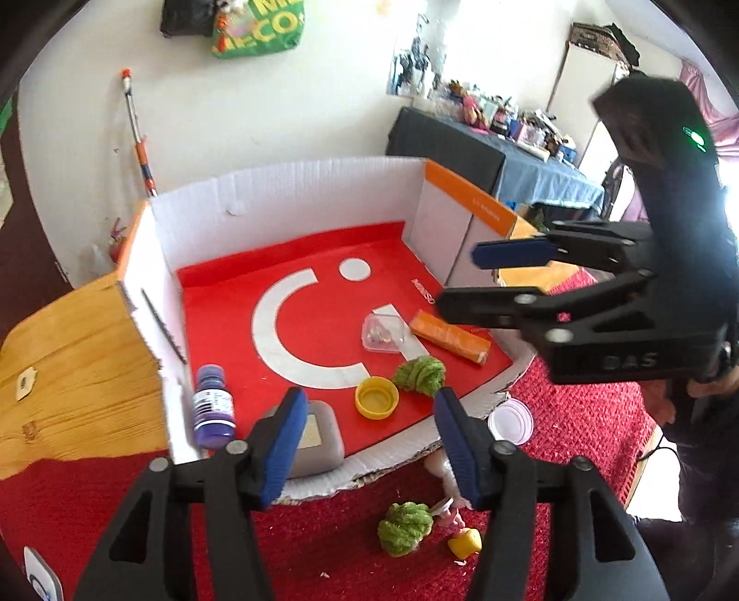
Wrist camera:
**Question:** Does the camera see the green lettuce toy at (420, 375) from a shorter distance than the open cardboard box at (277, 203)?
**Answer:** yes

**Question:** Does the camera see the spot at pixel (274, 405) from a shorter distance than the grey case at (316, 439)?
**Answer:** no

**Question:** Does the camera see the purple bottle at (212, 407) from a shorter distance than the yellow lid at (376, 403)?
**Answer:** yes

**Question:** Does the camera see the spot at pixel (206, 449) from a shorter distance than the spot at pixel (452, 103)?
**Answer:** yes

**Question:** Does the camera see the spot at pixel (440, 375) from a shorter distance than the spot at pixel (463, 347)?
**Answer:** yes

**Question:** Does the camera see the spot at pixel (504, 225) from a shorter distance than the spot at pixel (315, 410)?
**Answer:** no

